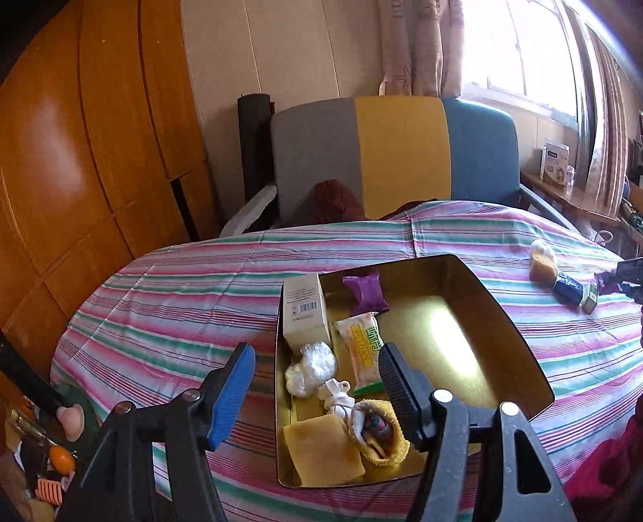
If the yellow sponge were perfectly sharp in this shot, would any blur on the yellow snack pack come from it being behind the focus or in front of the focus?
Behind the focus
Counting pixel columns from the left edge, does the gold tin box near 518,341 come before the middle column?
No
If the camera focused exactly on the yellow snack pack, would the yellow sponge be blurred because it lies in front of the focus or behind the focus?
In front of the focus
